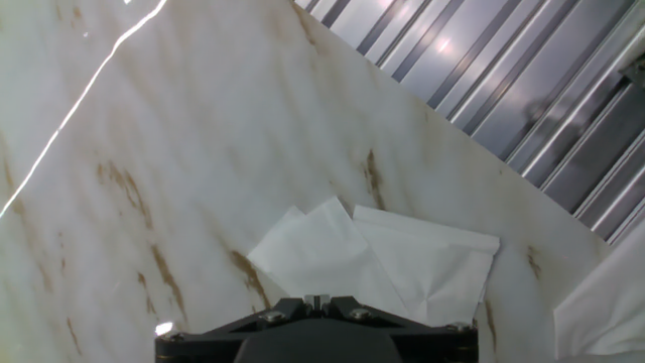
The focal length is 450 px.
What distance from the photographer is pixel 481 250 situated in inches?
16.07

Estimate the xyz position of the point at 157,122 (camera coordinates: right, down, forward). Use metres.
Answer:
(-0.153, -0.050, 0.416)

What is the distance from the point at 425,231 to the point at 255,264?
15.9 cm

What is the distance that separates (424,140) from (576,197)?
0.472 ft

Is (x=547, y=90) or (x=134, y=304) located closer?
(x=547, y=90)

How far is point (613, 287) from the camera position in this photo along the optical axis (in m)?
0.403

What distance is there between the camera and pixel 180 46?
0.411 metres

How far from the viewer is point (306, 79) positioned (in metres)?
0.408

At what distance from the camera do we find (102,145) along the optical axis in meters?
0.420

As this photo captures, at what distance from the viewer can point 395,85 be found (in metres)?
0.405

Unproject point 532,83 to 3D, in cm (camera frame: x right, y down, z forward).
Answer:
(18.2, -8.3, 40.2)

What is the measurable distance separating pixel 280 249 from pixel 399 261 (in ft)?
0.359

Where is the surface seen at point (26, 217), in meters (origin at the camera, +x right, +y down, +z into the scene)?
(-0.279, 0.037, 0.427)

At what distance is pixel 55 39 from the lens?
415 millimetres

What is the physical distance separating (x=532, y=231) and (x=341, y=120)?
0.650 feet

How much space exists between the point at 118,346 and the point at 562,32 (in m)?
0.495

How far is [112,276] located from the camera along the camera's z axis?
16.85 inches

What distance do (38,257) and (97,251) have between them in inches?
2.24

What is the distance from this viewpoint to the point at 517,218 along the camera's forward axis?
409 millimetres
